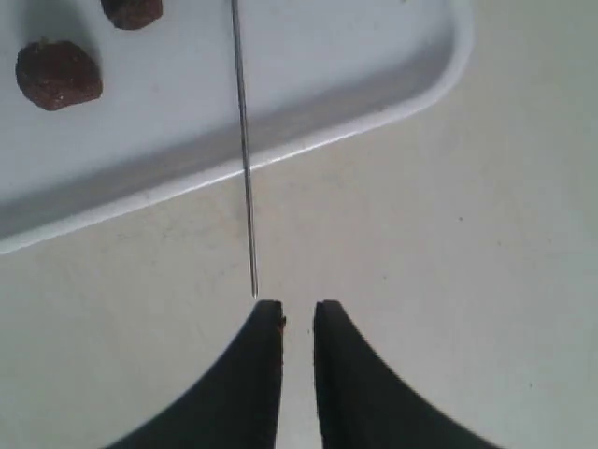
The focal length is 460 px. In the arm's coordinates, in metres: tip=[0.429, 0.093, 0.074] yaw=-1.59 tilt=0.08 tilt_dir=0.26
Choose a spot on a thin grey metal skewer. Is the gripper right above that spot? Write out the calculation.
Thin grey metal skewer: pixel (252, 254)
Spot straight below the gripper: (298, 225)
Offset right in the picture ≈ -0.021 m
Offset up in the picture ≈ -0.014 m
Picture right, in the arm's axes = (cos(yaw), sin(yaw)) = (cos(-1.59), sin(-1.59)) = (-0.019, -1.000)
Picture up, in the arm's axes = (-sin(yaw), cos(yaw)) = (1.000, -0.019)
Move = offset right × picture right + offset up × picture up = -0.021 × (-0.019, -1.000) + (-0.014) × (1.000, -0.019) = (-0.014, 0.021) m
Target = tip + move = (0.429, 0.093) + (-0.014, 0.021) = (0.415, 0.114) m
Distance to move = √((-0.014)² + 0.021²) = 0.025 m
Lined up (within 0.02 m)? 0.025 ≥ 0.02, so no
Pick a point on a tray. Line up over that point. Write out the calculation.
Tray: pixel (337, 69)
Spot straight below the gripper: (298, 225)
Offset right in the picture ≈ 0.015 m
Offset up in the picture ≈ 0.066 m
Picture right, in the arm's axes = (cos(yaw), sin(yaw)) = (cos(-1.59), sin(-1.59)) = (-0.019, -1.000)
Picture up, in the arm's axes = (-sin(yaw), cos(yaw)) = (1.000, -0.019)
Move = offset right × picture right + offset up × picture up = 0.015 × (-0.019, -1.000) + 0.066 × (1.000, -0.019) = (0.066, -0.016) m
Target = tip + move = (0.429, 0.093) + (0.066, -0.016) = (0.495, 0.077) m
Distance to move = √(0.066² + (-0.016)²) = 0.068 m
Lined up before the move (within 0.02 m)? 0.068 ≥ 0.02, so no
